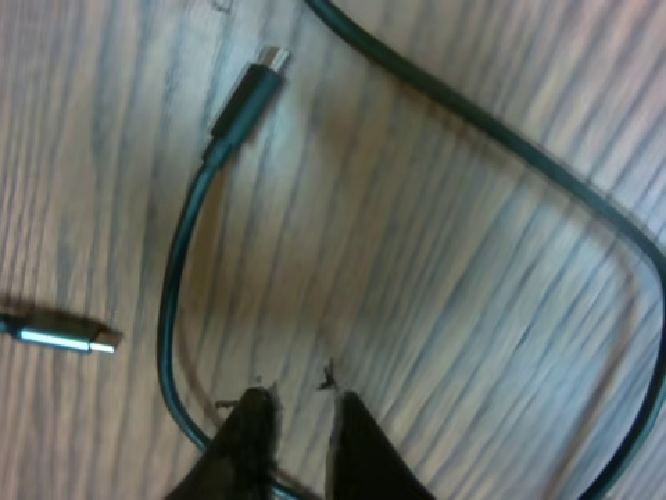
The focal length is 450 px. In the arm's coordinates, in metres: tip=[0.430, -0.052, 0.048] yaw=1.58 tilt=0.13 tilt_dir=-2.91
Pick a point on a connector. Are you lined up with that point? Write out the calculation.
Connector: at (261, 82)
Going straight down, the gripper lands at: (316, 308)
Gap right in the image: about -0.015 m
Gap up in the image: about 0.069 m
Image right, in the arm's axes = (cos(yaw), sin(yaw)) = (cos(1.58), sin(1.58)) = (-0.009, 1.000)
Image up, in the arm's axes = (-sin(yaw), cos(yaw)) = (-1.000, -0.009)
Move = gap right * image right + gap up * image up = -0.015 * (-0.009, 1.000) + 0.069 * (-1.000, -0.009) = (-0.069, -0.016) m
New position = tip + move = (0.430, -0.052) + (-0.069, -0.016) = (0.361, -0.068) m
Length of the move = sqrt((-0.069)^2 + (-0.016)^2) = 0.071 m
Lined up (within 0.02 m)? 0.071 >= 0.02, so no
